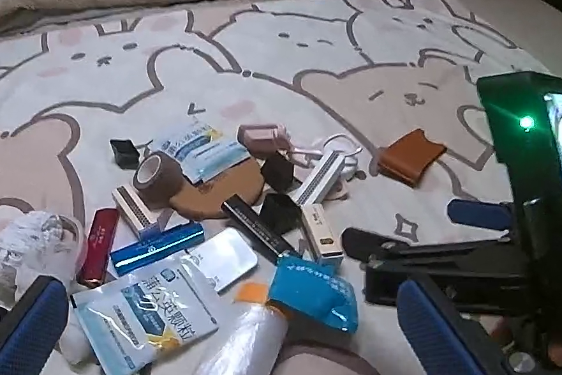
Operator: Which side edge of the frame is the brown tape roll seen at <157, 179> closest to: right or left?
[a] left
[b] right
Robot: [a]
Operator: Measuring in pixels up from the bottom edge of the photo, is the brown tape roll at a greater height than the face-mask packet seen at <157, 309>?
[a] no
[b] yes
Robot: [b]
